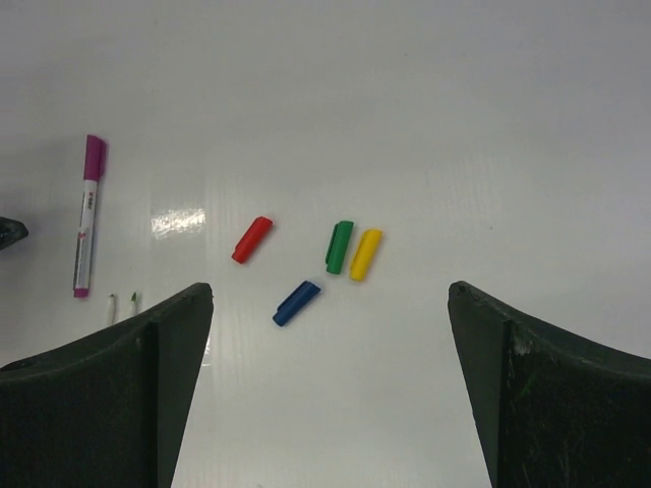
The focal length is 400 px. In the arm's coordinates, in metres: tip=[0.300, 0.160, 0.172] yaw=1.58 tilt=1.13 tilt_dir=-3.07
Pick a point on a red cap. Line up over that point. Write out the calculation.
Red cap: pixel (251, 239)
Where the gripper would land: (359, 318)
Error right in the image ≈ -0.081 m
Error up in the image ≈ 0.061 m
Image right, in the arm's axes = (cos(yaw), sin(yaw)) = (cos(1.58), sin(1.58)) = (-0.009, 1.000)
Image up, in the arm's axes = (-sin(yaw), cos(yaw)) = (-1.000, -0.009)
Move = error right × image right + error up × image up = -0.081 × (-0.009, 1.000) + 0.061 × (-1.000, -0.009) = (-0.060, -0.082) m
New position = tip + move = (0.300, 0.160) + (-0.060, -0.082) = (0.240, 0.078) m
Distance to move = √((-0.060)² + (-0.082)²) = 0.102 m
Lined up already (within 0.02 m)? 0.102 ≥ 0.02, so no
